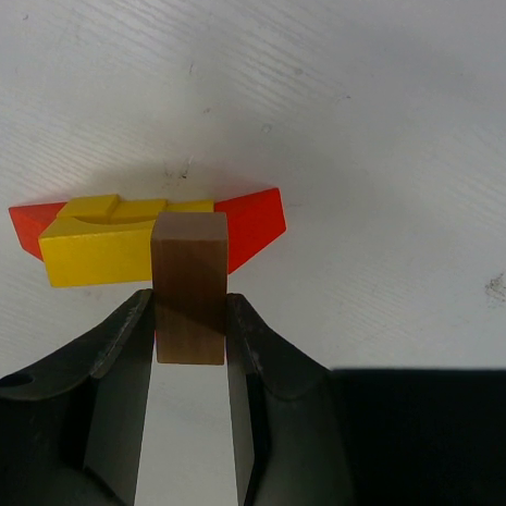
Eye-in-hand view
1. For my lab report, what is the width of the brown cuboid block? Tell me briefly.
It measures about 2.5 cm.
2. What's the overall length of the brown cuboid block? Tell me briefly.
5.5 cm.
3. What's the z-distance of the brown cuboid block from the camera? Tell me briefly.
The depth is 14.5 cm.
